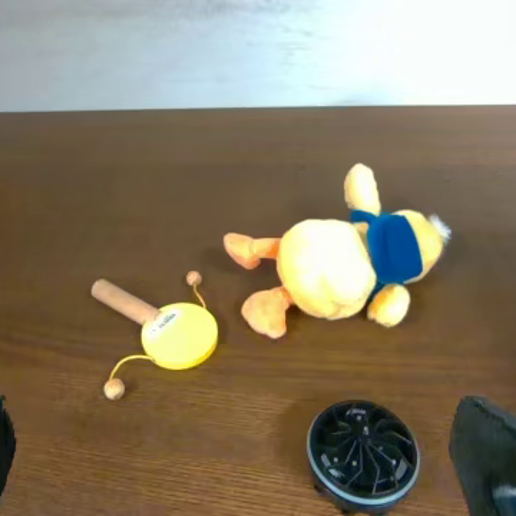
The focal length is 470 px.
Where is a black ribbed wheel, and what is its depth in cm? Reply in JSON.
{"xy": [363, 446], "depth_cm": 21.8}
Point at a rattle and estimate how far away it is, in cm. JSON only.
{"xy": [181, 324], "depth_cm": 30.8}
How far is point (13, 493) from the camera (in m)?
0.241
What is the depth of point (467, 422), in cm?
9.0
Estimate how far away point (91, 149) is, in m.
0.560
